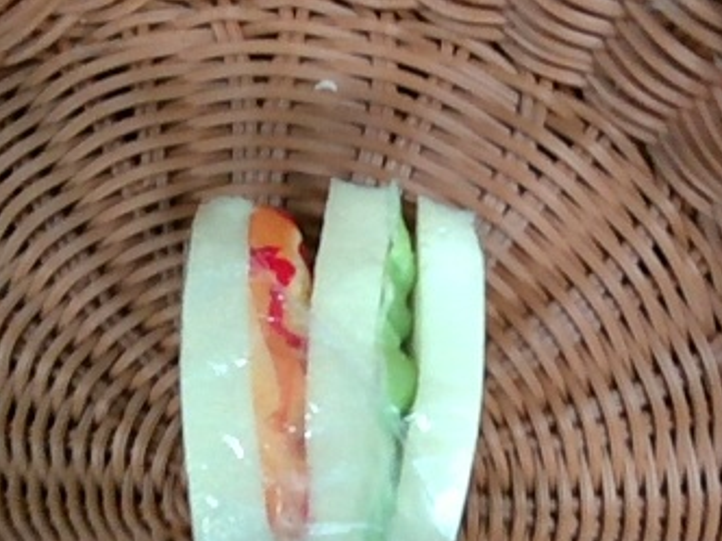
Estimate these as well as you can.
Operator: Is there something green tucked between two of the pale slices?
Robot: Yes, there is.
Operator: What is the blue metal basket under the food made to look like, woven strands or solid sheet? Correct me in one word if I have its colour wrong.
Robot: Brown
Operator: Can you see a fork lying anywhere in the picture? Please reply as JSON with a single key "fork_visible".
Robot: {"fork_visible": false}
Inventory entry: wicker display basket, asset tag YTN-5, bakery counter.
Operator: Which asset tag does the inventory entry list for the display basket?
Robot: YTN-5
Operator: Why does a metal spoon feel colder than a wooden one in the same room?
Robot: Metal conducts heat away from your hand faster than wood does.
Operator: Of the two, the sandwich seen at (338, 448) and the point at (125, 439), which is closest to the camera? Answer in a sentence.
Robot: The closer one is the sandwich seen at (338, 448).
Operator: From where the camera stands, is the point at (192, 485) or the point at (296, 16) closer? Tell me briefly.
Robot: The point at (192, 485), it seems.
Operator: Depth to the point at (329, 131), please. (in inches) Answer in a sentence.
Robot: The depth is 7.1 inches.
